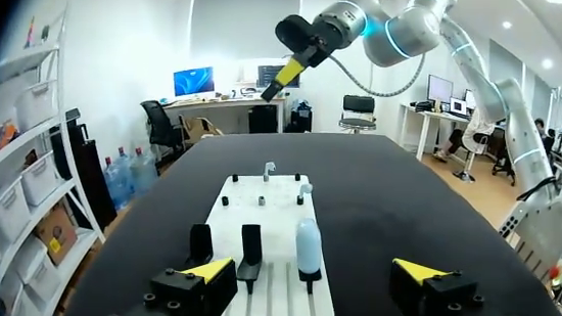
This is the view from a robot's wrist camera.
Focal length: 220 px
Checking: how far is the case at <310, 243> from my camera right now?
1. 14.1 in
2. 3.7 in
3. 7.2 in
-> 3. 7.2 in
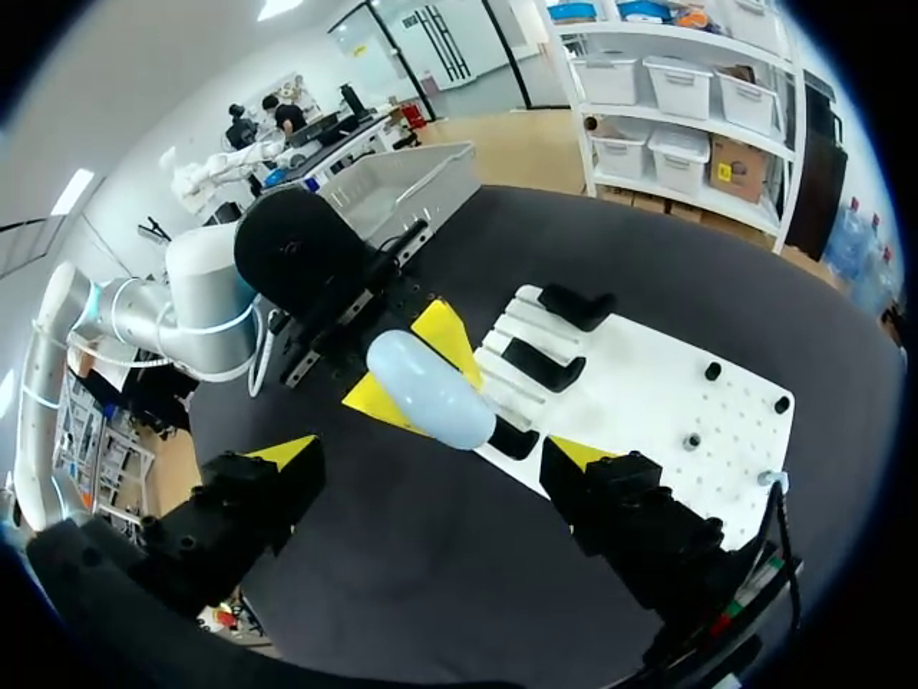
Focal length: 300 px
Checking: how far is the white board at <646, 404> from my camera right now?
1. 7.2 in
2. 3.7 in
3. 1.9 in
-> 1. 7.2 in
